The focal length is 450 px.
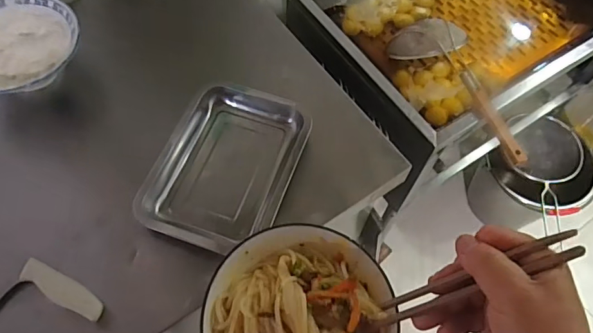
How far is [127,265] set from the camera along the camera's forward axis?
59.7 cm

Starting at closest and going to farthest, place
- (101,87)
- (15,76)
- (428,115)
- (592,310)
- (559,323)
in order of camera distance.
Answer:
(559,323) → (15,76) → (101,87) → (428,115) → (592,310)

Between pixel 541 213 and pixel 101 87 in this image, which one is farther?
pixel 541 213

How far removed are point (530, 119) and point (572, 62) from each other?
331 millimetres

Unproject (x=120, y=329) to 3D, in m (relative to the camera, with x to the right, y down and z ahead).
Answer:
(-0.222, 0.206, 0.573)

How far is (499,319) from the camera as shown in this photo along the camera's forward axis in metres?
0.291

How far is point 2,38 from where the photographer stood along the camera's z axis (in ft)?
2.379

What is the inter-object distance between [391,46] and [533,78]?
302 mm

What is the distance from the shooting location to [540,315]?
281 mm

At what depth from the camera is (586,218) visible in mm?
1507

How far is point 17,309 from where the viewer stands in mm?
560

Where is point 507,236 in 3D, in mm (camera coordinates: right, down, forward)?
(148, 49, 318)

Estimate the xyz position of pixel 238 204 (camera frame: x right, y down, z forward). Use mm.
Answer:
(-83, 54, 647)

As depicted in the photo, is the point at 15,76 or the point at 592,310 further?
the point at 592,310

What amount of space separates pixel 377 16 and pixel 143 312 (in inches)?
31.93

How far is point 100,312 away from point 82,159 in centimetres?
35.1

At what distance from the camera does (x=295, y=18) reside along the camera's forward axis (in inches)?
41.21

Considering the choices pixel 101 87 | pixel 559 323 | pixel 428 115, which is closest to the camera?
pixel 559 323

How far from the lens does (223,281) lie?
360 mm

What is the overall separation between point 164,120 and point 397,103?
0.472 m

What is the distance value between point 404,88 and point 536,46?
34.9 centimetres

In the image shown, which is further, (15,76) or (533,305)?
(15,76)

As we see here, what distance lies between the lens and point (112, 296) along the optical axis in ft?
1.896
